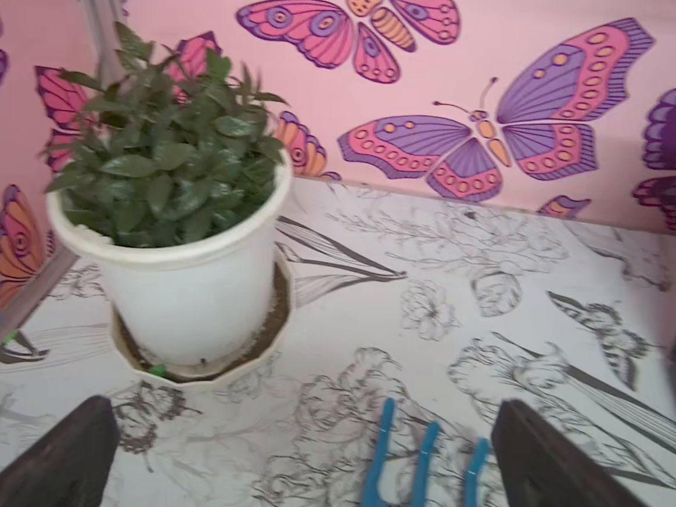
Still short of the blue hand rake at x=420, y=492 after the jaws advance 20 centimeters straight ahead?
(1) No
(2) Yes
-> (1) No
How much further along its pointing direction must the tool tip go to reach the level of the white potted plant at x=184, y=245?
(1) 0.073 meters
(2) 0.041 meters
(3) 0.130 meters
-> (3) 0.130 meters
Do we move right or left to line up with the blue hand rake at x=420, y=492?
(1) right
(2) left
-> (1) right
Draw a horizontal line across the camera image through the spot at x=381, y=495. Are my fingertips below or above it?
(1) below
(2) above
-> (2) above
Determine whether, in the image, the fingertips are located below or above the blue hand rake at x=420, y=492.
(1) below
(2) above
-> (2) above
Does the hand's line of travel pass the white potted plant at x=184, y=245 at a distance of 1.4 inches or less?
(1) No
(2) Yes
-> (1) No
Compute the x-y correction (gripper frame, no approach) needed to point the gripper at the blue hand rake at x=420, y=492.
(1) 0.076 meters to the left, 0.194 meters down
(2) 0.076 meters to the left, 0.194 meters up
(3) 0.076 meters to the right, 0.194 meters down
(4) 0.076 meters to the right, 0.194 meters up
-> (3) 0.076 meters to the right, 0.194 meters down
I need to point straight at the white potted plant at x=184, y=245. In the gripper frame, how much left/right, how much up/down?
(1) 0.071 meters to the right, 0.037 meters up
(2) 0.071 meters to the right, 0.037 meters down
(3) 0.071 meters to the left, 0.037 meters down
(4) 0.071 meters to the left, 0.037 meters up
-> (3) 0.071 meters to the left, 0.037 meters down
